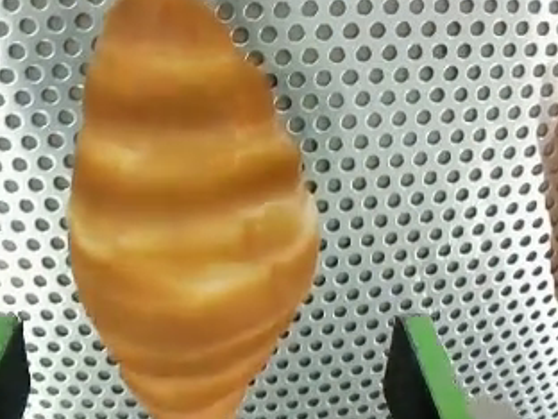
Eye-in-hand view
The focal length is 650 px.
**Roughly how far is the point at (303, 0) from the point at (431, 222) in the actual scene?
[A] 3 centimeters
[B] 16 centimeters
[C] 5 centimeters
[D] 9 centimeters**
[D] 9 centimeters

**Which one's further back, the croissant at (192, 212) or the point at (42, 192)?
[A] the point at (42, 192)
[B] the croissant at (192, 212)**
[A] the point at (42, 192)

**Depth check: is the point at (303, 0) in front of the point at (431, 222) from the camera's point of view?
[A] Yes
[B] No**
[A] Yes

